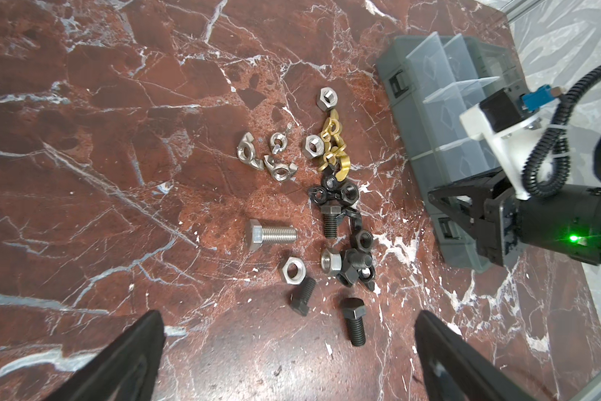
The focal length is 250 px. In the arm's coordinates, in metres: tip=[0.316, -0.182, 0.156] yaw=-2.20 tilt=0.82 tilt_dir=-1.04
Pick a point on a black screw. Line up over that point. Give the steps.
Black screw: at (304, 291)
Going straight down, the gripper lands at: (223, 287)
Offset right in the picture ≈ 0.076 m
Offset up in the picture ≈ -0.005 m
Picture right, in the arm's axes = (cos(yaw), sin(yaw)) = (cos(-2.20), sin(-2.20)) = (-0.589, -0.808)
Picture up, in the arm's axes = (-sin(yaw), cos(yaw)) = (0.808, -0.589)
Move = offset right · picture right + offset up · picture up = 0.076 · (-0.589, -0.808) + (-0.005) · (0.808, -0.589) = (-0.049, -0.058) m
Target = tip + move = (0.316, -0.182) + (-0.049, -0.058) = (0.267, -0.240) m
Distance to move = √((-0.049)² + (-0.058)²) = 0.076 m
Already lined up (within 0.02 m)? 0.076 ≥ 0.02, so no
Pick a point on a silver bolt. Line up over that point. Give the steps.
Silver bolt: at (262, 235)
Going straight down, the gripper lands at: (223, 287)
Offset right in the picture ≈ 0.028 m
Offset up in the picture ≈ 0.044 m
Picture right, in the arm's axes = (cos(yaw), sin(yaw)) = (cos(-2.20), sin(-2.20)) = (-0.589, -0.808)
Picture up, in the arm's axes = (-sin(yaw), cos(yaw)) = (0.808, -0.589)
Move = offset right · picture right + offset up · picture up = 0.028 · (-0.589, -0.808) + 0.044 · (0.808, -0.589) = (0.019, -0.049) m
Target = tip + move = (0.316, -0.182) + (0.019, -0.049) = (0.335, -0.231) m
Distance to move = √(0.019² + (-0.049)²) = 0.053 m
Already lined up (within 0.02 m)? 0.053 ≥ 0.02, so no
